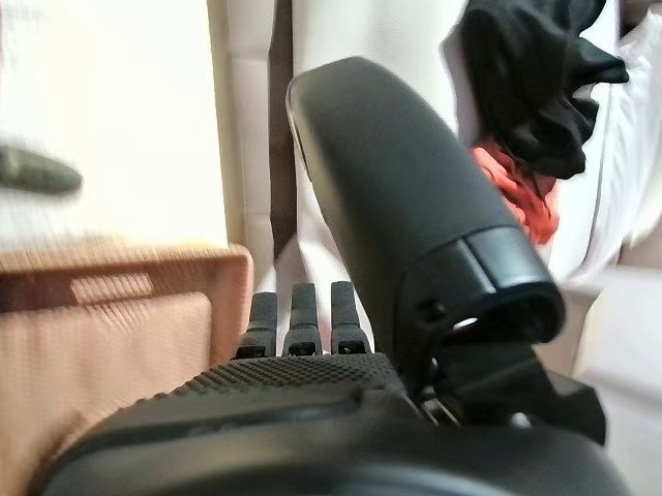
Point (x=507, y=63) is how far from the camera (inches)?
14.2 in
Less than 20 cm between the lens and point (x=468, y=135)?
nope
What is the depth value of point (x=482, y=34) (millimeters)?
350 mm
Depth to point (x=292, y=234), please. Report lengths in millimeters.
440 mm
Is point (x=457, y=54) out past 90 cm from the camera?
nope
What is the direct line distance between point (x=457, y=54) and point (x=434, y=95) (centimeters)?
5.1 cm
